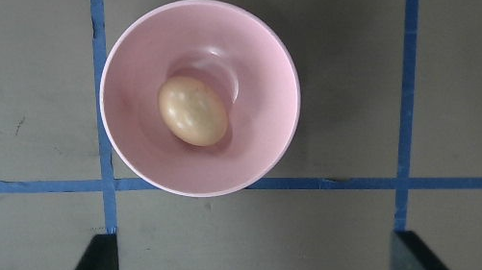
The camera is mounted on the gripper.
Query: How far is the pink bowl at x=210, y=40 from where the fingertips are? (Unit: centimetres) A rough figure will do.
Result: 20 centimetres
